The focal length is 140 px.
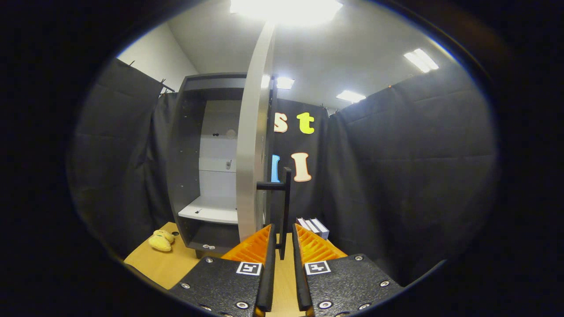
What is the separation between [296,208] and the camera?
145.6 centimetres

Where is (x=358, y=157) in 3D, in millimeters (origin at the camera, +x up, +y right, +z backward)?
(65, 602, -1104)

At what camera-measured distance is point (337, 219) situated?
3.949 ft

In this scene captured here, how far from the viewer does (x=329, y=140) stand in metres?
1.610

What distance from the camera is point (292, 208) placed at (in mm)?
1446

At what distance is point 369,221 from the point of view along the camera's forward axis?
843 mm

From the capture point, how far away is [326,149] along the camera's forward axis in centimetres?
162.6

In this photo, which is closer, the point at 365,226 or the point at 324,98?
the point at 365,226

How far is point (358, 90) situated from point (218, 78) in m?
2.656

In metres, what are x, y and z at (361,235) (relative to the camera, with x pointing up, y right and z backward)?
(-0.626, 0.579, -0.869)

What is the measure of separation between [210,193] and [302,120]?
4.455 feet

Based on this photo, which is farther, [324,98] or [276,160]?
[324,98]

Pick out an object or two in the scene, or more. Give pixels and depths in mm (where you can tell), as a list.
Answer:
- yellow soft toy (161, 241)
- wooden table (163, 264)
- tall grey cabinet (187, 154): 551 mm
- pale shelf (211, 211): 518 mm

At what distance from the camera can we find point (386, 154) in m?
0.797

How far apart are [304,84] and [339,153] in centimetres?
153.3

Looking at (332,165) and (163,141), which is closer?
(163,141)

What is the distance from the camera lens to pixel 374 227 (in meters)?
0.776

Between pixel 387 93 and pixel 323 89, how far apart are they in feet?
5.282
